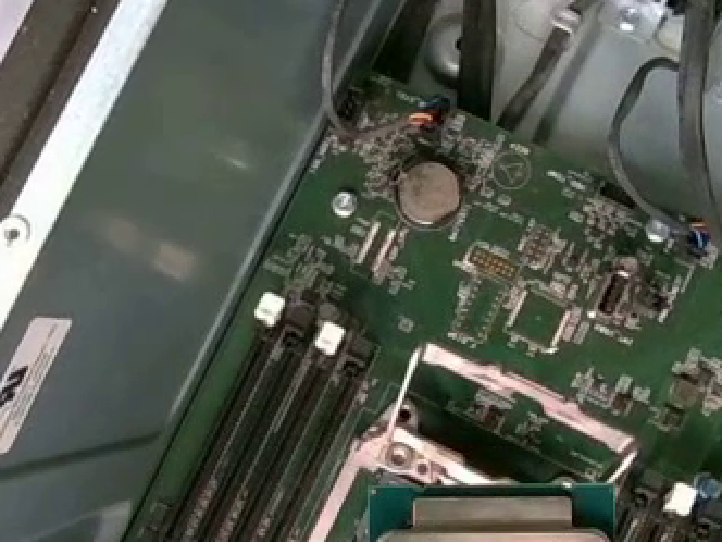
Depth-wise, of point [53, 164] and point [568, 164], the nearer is point [53, 164].
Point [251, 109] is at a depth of 223mm.
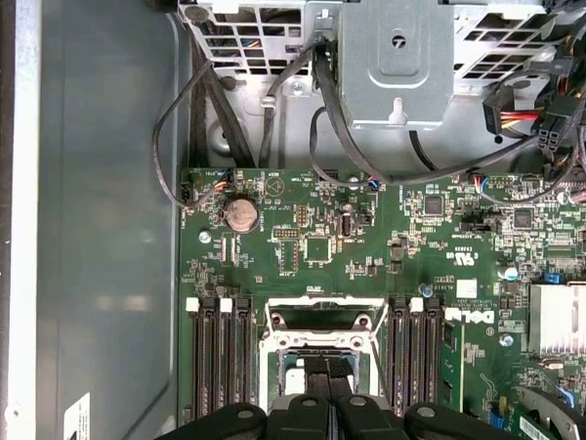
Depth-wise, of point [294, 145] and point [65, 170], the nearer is point [65, 170].
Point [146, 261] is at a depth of 206mm.
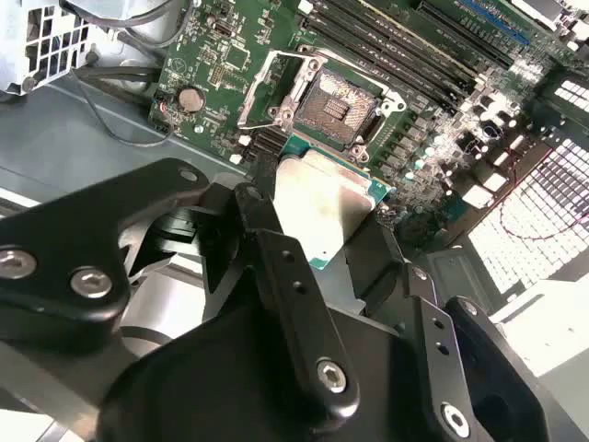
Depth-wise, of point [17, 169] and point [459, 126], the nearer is point [17, 169].
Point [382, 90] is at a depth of 302mm.
